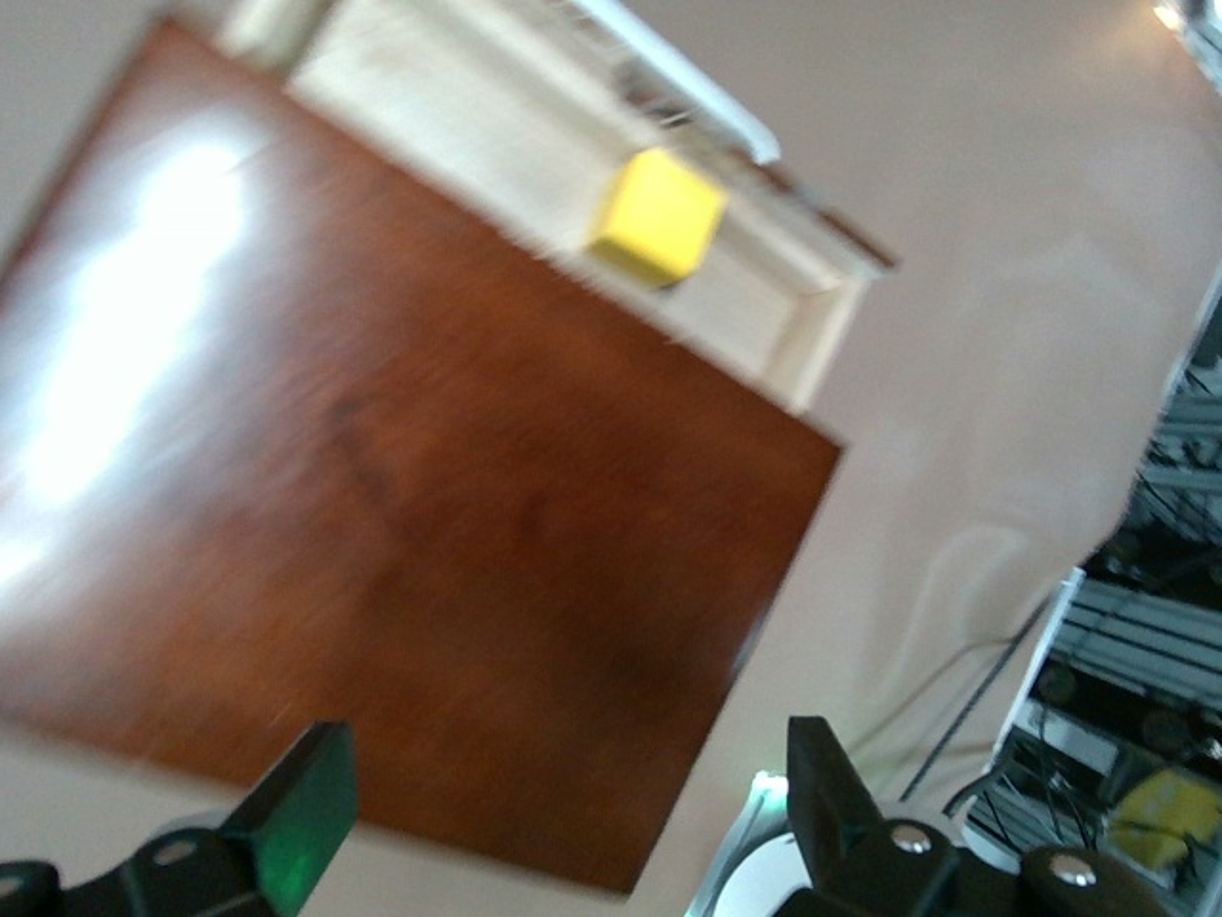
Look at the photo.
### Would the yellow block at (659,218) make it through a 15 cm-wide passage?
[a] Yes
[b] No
a

